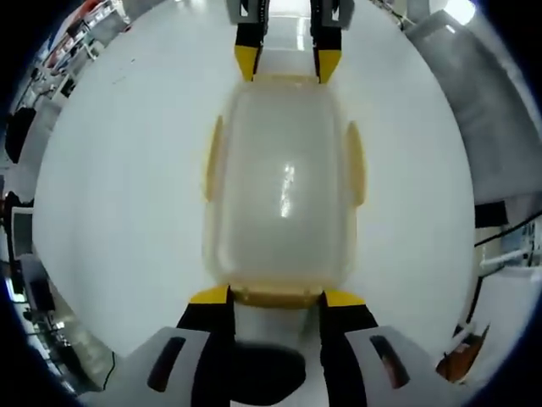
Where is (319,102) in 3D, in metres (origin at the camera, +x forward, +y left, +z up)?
(0.144, -0.041, 0.094)

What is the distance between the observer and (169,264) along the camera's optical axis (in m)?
0.12

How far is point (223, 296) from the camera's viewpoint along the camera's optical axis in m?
0.09

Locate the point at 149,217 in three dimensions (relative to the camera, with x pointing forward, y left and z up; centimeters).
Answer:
(13.0, 11.1, -1.2)

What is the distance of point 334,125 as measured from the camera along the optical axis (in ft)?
0.46

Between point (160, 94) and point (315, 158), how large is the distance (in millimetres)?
196

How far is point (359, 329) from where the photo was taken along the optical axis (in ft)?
0.19

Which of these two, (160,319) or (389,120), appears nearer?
(160,319)

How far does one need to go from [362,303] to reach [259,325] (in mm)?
80

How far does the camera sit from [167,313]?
0.380 ft

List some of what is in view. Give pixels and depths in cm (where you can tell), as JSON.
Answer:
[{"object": "end latch", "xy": [275, 298], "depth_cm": 10.0}, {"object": "clear plastic container", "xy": [284, 182]}, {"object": "white table", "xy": [118, 212]}]

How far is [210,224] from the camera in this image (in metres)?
0.13

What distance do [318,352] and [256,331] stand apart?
57 mm

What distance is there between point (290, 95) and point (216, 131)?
76 mm

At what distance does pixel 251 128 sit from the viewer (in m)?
0.14

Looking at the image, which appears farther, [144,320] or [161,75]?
[161,75]

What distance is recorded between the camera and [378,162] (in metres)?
0.14
